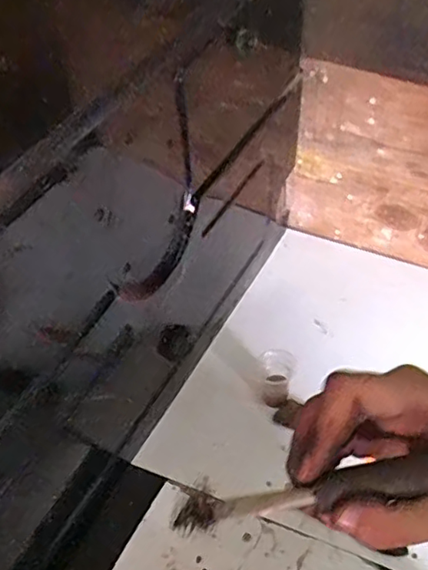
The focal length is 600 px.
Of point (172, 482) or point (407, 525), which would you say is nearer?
point (407, 525)

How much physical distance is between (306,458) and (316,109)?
3.122ft

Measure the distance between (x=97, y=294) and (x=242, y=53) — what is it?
0.482 meters

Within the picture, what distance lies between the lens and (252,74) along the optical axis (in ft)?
3.668

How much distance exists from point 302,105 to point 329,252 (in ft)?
0.979

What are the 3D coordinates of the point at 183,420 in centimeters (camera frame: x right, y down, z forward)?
(-5.3, 23.6, 101.4)

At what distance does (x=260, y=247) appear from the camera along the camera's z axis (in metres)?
1.312

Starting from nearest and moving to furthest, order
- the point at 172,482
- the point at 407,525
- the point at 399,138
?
1. the point at 407,525
2. the point at 172,482
3. the point at 399,138

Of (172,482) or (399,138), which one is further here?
(399,138)

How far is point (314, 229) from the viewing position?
128.2 centimetres

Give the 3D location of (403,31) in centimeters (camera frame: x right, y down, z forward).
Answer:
(30.3, -38.5, 103.1)

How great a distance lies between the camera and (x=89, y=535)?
89.5cm

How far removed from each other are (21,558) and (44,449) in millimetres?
165

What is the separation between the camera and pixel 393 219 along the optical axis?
118.6cm

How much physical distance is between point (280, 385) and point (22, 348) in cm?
39.6

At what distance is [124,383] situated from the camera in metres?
0.967

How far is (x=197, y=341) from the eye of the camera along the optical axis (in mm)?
1032

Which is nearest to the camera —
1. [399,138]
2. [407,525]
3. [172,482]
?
[407,525]

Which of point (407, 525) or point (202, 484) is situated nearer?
point (407, 525)

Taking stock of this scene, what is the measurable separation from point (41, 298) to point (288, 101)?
21.71 inches

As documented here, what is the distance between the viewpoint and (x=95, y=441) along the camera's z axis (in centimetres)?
95.1

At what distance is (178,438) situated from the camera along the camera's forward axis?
3.263 feet

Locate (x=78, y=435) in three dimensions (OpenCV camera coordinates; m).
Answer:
(-0.212, 0.243, 0.947)
